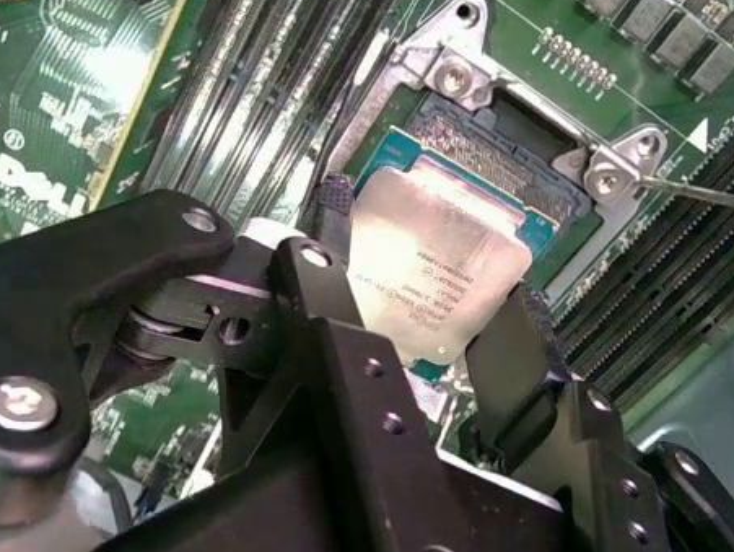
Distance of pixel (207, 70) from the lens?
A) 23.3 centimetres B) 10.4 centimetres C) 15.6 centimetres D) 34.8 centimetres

C

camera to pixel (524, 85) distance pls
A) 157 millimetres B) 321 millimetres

A

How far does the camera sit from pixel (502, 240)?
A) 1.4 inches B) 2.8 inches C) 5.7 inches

C

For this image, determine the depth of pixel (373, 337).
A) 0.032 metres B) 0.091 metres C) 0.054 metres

B

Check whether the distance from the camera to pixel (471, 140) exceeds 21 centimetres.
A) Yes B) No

B

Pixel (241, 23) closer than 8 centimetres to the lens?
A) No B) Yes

A

